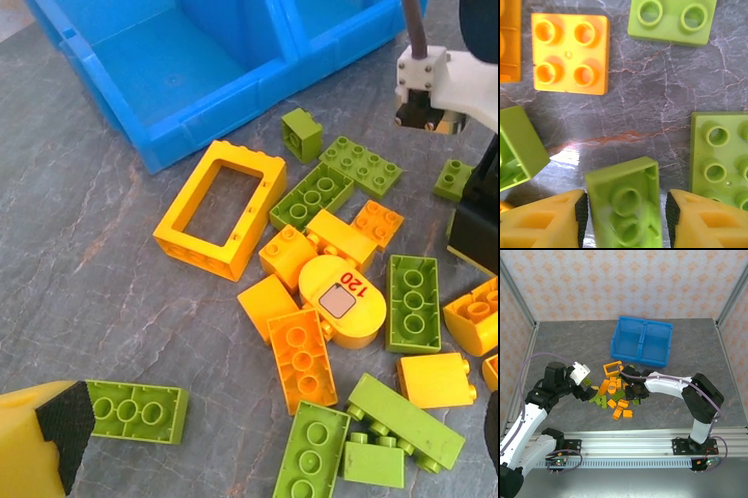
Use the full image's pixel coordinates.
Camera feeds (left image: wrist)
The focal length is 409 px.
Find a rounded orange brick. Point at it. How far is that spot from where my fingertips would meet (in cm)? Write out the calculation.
Where the fingertips would meet: pixel (288, 401), depth ≈ 9.4 cm
Rounded orange brick: pixel (342, 301), depth ≈ 26.1 cm
Forward = object depth - fingertip depth = 26.1 - 9.4 = 16.7 cm
Right of the fingertips ≈ 3.7 cm
Down from the fingertips ≈ -0.2 cm
Distance = √(forward² + right² + down²) = √(16.7² + 3.7² + (-0.2)²) = 17.1 cm
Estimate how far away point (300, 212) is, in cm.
31.5
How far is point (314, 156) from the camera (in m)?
0.354
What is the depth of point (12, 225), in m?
0.345
